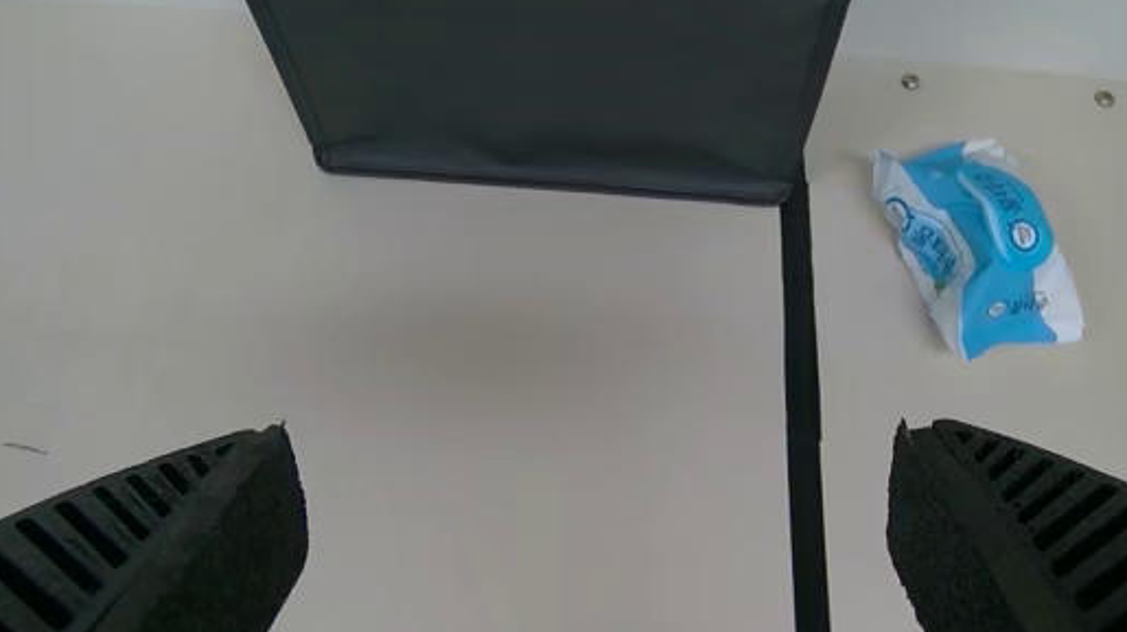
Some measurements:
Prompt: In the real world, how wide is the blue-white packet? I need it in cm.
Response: 7.9 cm

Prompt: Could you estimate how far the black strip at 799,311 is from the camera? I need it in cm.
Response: 50.6 cm

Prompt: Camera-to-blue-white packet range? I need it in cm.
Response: 46.1 cm

